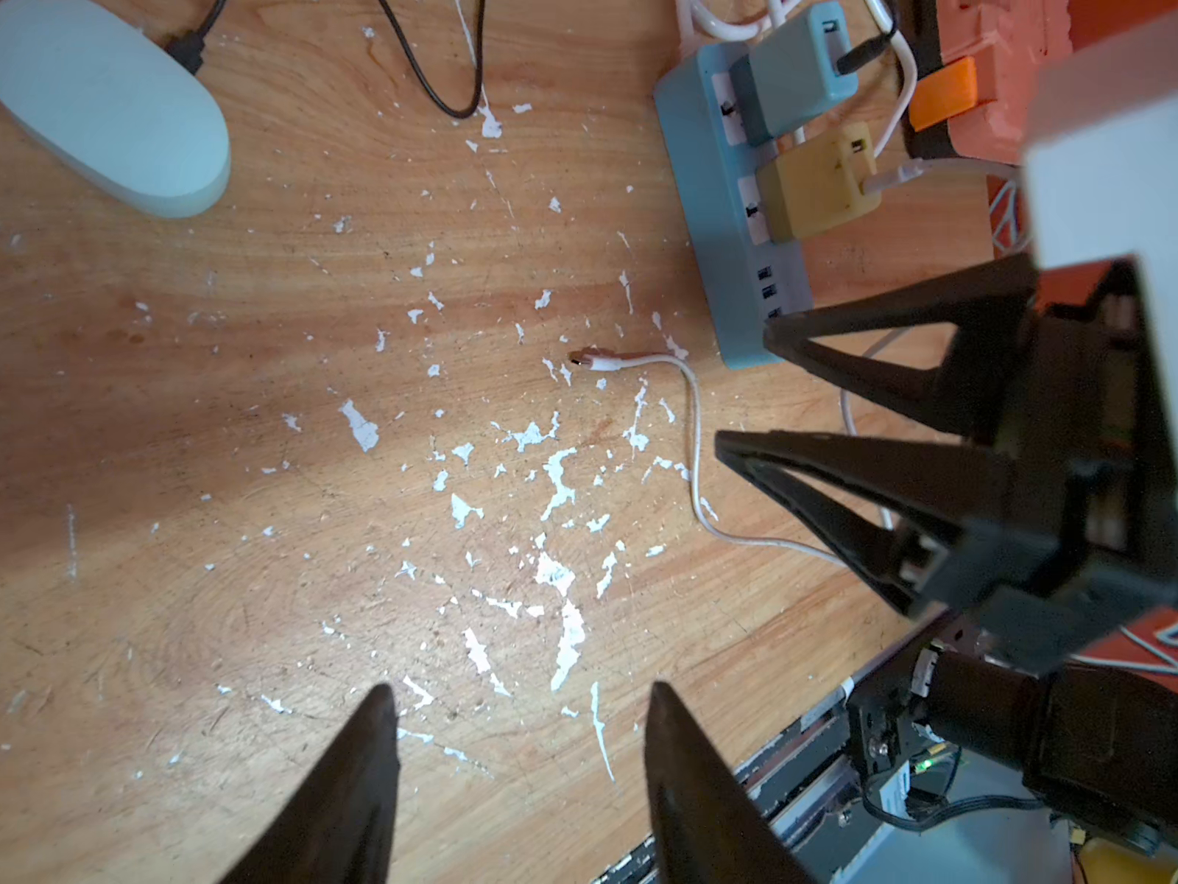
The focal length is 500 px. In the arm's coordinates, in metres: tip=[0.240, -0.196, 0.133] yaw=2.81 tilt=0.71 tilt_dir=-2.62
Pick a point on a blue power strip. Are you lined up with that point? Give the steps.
Blue power strip: at (752, 271)
Going straight down, the gripper lands at: (370, 576)
Error right in the image ~ 0.190 m
Error up in the image ~ 0.136 m
Image right, in the arm's axes = (cos(yaw), sin(yaw)) = (cos(2.81), sin(2.81)) = (-0.946, 0.326)
Image up, in the arm's axes = (-sin(yaw), cos(yaw)) = (-0.326, -0.946)
Move = error right * image right + error up * image up = 0.190 * (-0.946, 0.326) + 0.136 * (-0.326, -0.946) = (-0.224, -0.067) m
Target = tip + move = (0.240, -0.196) + (-0.224, -0.067) = (0.016, -0.263) m
Distance to move = sqrt((-0.224)**2 + (-0.067)**2) = 0.234 m
Lined up (within 0.02 m)? 0.234 >= 0.02, so no
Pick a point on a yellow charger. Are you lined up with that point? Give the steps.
Yellow charger: at (810, 182)
Going straight down, the gripper lands at: (370, 576)
Error right in the image ~ 0.196 m
Error up in the image ~ 0.170 m
Image right, in the arm's axes = (cos(yaw), sin(yaw)) = (cos(2.81), sin(2.81)) = (-0.946, 0.326)
Image up, in the arm's axes = (-sin(yaw), cos(yaw)) = (-0.326, -0.946)
Move = error right * image right + error up * image up = 0.196 * (-0.946, 0.326) + 0.170 * (-0.326, -0.946) = (-0.241, -0.097) m
Target = tip + move = (0.240, -0.196) + (-0.241, -0.097) = (-0.001, -0.293) m
Distance to move = sqrt((-0.241)**2 + (-0.097)**2) = 0.260 m
Lined up (within 0.02 m)? 0.260 >= 0.02, so no
